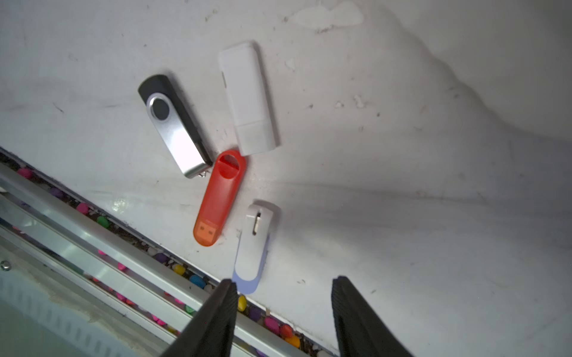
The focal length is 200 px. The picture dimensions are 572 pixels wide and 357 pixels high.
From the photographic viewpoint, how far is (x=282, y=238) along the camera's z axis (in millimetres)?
129

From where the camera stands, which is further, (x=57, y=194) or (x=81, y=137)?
(x=57, y=194)

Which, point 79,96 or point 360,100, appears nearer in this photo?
point 360,100

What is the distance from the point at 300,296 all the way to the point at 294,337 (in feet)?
0.197

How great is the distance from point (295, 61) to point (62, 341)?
1.038 feet

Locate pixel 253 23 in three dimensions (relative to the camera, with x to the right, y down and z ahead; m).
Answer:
(-0.015, -0.072, 0.102)

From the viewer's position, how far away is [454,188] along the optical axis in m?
0.105

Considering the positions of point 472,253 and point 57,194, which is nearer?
point 472,253

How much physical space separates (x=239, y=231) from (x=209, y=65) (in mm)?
95

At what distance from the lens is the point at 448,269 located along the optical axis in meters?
0.116

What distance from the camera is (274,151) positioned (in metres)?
0.116

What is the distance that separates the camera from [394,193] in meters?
0.110

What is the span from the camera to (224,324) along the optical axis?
84mm

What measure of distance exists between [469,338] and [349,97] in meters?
0.156

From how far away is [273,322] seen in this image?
17.1cm

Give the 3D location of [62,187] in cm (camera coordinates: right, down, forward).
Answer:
(-19.5, 1.0, 17.7)

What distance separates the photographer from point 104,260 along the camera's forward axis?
167mm

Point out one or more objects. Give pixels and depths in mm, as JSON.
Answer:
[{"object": "beaded rail", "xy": [92, 216], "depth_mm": 176}]
